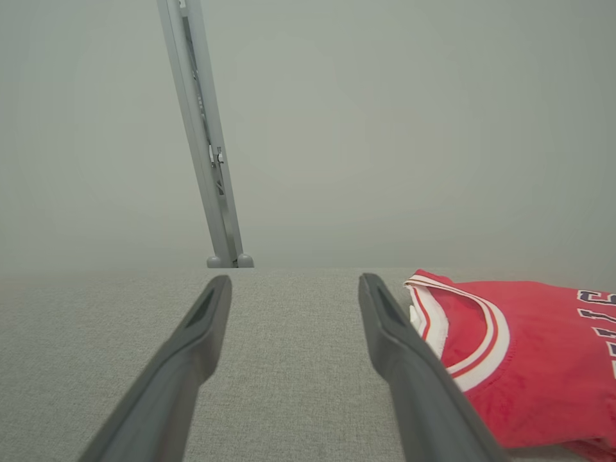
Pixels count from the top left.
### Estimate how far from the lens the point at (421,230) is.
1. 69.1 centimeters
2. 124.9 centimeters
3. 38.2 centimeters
1.

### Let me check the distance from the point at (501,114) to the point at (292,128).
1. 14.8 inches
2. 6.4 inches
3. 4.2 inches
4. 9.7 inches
1.

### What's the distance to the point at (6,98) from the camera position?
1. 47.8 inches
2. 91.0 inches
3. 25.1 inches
3.

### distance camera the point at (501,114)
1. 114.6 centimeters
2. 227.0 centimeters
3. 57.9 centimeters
3.

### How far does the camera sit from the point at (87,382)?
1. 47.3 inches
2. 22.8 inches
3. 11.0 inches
3.

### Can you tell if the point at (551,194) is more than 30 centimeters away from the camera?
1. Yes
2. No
1.

